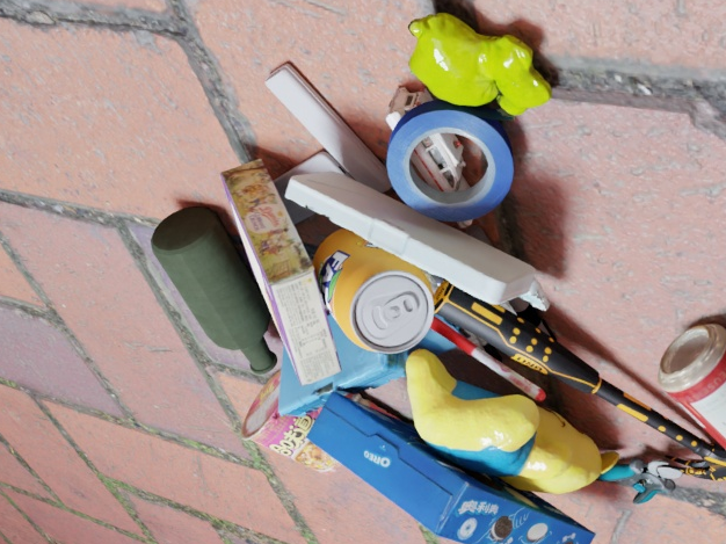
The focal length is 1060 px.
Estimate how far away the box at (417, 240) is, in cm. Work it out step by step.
Edges: (290, 177), (547, 305)
True size ~ 22.6 cm
Apparent size = sqrt((547 - 290)**2 + (305 - 177)**2) = 287 px
Distance from the camera = focal length * true size / apparent size = 1060 * 22.6 / 287 = 83.5 cm
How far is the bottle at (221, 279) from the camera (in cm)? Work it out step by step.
Edges: (172, 213), (272, 370)
True size ~ 19.1 cm
Apparent size = sqrt((272 - 172)**2 + (370 - 213)**2) = 186 px
Distance from the camera = focal length * true size / apparent size = 1060 * 19.1 / 186 = 108.8 cm
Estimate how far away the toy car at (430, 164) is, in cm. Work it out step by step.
Edges: (388, 102), (474, 223)
True size ~ 11.2 cm
Apparent size = sqrt((474 - 388)**2 + (223 - 102)**2) = 148 px
Distance from the camera = focal length * true size / apparent size = 1060 * 11.2 / 148 = 80.2 cm
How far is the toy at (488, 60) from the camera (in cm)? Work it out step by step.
Edges: (414, 47), (551, 95)
True size ~ 9.8 cm
Apparent size = sqrt((551 - 414)**2 + (95 - 47)**2) = 145 px
Distance from the camera = focal length * true size / apparent size = 1060 * 9.8 / 145 = 71.6 cm
